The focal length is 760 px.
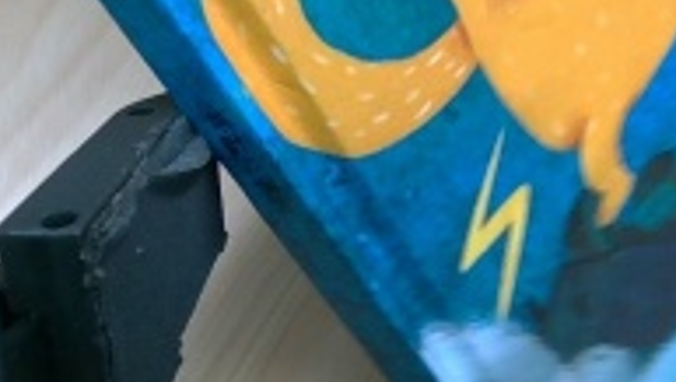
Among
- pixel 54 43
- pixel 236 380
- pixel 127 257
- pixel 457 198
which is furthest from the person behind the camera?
pixel 54 43

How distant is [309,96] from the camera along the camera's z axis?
0.093 m

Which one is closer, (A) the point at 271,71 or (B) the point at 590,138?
(A) the point at 271,71

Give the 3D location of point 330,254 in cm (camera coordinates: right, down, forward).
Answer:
(-0.1, 0.8, 10.0)

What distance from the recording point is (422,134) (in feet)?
0.334

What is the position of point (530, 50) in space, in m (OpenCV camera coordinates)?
(0.029, -0.021, 0.111)

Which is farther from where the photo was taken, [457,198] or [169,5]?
[457,198]

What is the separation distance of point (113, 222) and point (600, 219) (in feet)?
0.267

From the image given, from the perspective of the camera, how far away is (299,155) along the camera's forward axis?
0.302 feet

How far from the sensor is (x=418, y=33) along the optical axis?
97 millimetres

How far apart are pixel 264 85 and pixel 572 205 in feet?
0.195

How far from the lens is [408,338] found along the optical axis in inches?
4.19

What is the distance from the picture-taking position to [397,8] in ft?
0.314

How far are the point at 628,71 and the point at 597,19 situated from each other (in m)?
0.012

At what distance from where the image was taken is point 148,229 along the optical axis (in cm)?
8.4

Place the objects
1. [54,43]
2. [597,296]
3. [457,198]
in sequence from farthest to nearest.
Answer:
[54,43], [597,296], [457,198]

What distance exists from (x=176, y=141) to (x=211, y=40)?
0.012 meters

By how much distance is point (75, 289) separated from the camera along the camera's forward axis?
0.075 meters

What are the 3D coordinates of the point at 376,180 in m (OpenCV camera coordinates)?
(0.005, -0.001, 0.099)

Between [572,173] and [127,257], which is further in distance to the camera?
[572,173]

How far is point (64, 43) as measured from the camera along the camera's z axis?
0.219 meters

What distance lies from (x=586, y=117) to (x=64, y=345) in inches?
3.29

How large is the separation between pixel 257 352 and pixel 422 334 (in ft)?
0.232
